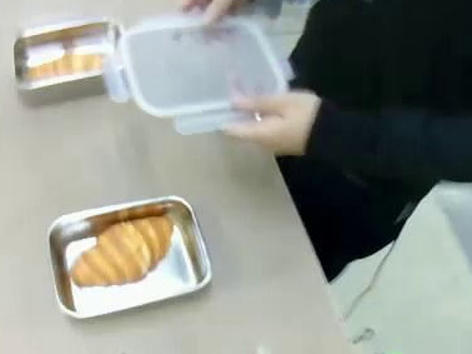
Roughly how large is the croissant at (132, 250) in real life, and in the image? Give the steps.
True span ~ 12.0 cm
Edge pixels: (75, 261), (168, 244)
Apparent span = sqrt((168 - 75)**2 + (261 - 244)**2) = 95 px
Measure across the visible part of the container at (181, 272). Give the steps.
True span ~ 19.2 cm
Edge pixels: (52, 271), (203, 241)
Apparent span = sqrt((203 - 52)**2 + (271 - 241)**2) = 154 px
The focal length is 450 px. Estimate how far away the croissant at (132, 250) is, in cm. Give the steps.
Distance from the camera = focal length * true span / apparent span = 450 * 12.0 / 95 = 56.8 cm
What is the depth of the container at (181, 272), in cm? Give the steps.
Distance from the camera = focal length * true span / apparent span = 450 * 19.2 / 154 = 56.1 cm
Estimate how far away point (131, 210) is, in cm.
55.4
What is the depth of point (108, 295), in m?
0.551
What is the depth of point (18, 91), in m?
0.661
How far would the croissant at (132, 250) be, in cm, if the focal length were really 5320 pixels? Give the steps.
Distance from the camera = focal length * true span / apparent span = 5320 * 12.0 / 95 = 672.0 cm
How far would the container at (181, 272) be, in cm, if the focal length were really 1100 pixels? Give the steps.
Distance from the camera = focal length * true span / apparent span = 1100 * 19.2 / 154 = 137.1 cm
